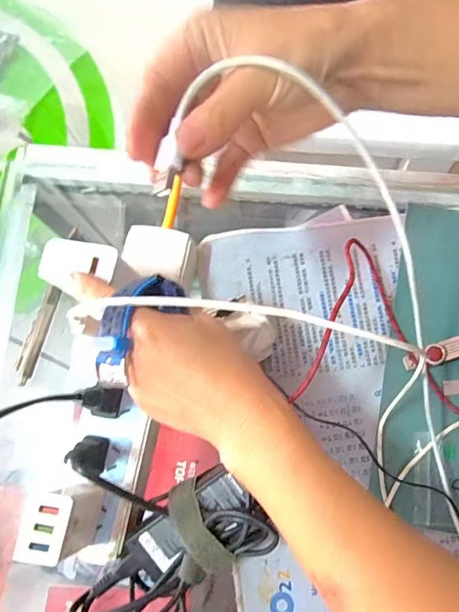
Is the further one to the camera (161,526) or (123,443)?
(123,443)

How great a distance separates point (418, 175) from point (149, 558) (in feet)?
1.29

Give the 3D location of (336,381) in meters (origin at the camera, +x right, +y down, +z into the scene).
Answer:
(0.090, 0.064, 0.337)

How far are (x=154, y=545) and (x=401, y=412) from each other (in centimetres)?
20.7

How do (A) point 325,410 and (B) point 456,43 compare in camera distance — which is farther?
(A) point 325,410

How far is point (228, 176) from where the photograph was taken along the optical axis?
24.9cm

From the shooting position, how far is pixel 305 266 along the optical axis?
1.218ft

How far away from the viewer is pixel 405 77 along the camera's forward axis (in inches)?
9.21

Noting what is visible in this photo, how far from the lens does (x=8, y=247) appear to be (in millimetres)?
438

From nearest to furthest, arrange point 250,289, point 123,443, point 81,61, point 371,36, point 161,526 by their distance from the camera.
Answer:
1. point 371,36
2. point 161,526
3. point 123,443
4. point 250,289
5. point 81,61

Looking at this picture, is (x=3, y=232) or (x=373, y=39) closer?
(x=373, y=39)

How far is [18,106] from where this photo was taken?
766 mm

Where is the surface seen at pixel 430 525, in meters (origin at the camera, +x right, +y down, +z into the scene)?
(0.154, 0.169, 0.286)

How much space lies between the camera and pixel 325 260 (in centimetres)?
37.0

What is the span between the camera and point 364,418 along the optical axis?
1.063 ft

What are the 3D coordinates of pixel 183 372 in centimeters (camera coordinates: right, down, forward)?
(-2.4, 4.1, 24.9)

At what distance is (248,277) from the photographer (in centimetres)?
37.4

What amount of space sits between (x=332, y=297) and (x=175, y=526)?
0.708 ft

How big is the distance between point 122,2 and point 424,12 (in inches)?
35.53

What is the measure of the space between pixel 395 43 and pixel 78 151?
0.31 meters

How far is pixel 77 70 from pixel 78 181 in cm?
41.1

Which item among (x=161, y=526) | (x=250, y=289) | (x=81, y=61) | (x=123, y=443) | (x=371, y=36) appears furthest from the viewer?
(x=81, y=61)

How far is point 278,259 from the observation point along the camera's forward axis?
1.235 ft
